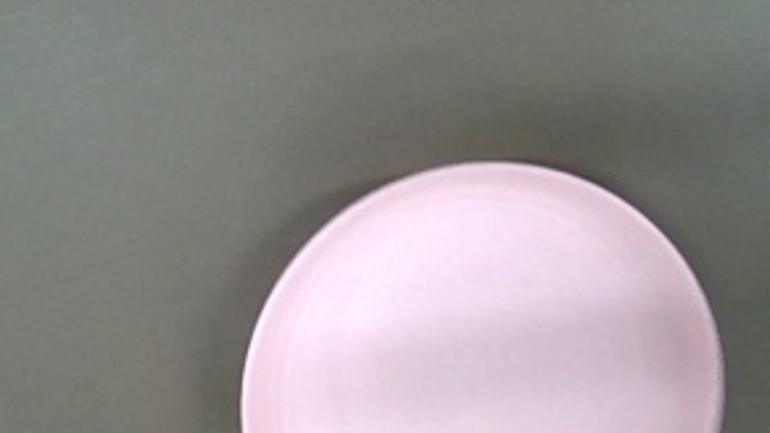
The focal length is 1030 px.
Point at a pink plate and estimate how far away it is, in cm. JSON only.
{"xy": [483, 397], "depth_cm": 44.5}
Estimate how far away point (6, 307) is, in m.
0.43
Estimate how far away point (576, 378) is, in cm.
44.4
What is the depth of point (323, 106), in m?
0.42
